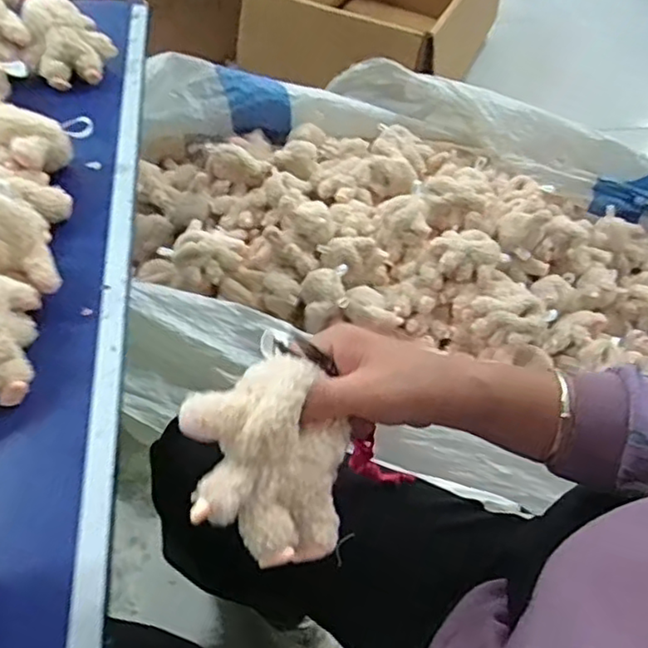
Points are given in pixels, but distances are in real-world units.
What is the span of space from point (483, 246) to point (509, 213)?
0.16 meters

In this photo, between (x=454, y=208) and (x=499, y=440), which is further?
(x=454, y=208)

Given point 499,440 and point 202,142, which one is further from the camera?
point 202,142

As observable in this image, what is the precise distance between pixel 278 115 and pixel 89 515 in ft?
3.55

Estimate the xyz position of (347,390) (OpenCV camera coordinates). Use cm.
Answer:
(1.4, 4.0, 40.2)

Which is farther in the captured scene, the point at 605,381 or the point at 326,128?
the point at 326,128

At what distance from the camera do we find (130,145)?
689mm

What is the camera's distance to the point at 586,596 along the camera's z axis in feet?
1.00

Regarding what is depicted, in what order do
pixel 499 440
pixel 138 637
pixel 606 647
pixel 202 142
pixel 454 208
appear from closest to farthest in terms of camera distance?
pixel 606 647 < pixel 499 440 < pixel 138 637 < pixel 454 208 < pixel 202 142

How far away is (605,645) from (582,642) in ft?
0.04

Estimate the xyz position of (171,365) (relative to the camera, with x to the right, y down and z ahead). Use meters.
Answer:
(-0.238, 0.064, 1.030)

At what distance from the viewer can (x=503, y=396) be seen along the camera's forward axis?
1.424 feet

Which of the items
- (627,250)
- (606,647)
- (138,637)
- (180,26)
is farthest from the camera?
(180,26)

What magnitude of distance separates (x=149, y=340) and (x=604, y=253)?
0.86m

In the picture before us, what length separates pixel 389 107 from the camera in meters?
1.48

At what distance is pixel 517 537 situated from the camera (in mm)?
547

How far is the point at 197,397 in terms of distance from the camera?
38.0cm

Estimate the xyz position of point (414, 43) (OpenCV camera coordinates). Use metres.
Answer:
(0.209, -0.643, 1.515)

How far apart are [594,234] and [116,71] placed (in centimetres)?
90.2

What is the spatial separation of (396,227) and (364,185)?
5.64 inches

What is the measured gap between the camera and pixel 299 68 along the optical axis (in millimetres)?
1747

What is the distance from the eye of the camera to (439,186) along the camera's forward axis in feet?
3.91

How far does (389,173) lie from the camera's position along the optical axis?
1242 millimetres
